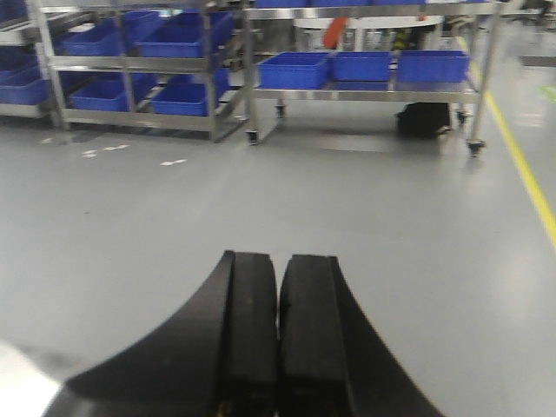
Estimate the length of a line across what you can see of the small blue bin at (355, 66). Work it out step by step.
Actual size ≈ 37.6 cm
Edges: (332, 66), (388, 66)
Size in pixels = 388 - 332 = 56 px
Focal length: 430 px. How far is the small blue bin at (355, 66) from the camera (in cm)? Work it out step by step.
Depth = focal length * actual size / size in pixels = 430 * 37.6 / 56 = 288.7 cm
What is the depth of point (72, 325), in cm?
143.2
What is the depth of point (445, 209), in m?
2.08
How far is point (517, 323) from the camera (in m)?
1.40
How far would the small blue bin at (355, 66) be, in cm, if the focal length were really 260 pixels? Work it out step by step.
Depth = focal length * actual size / size in pixels = 260 * 37.6 / 56 = 174.6 cm
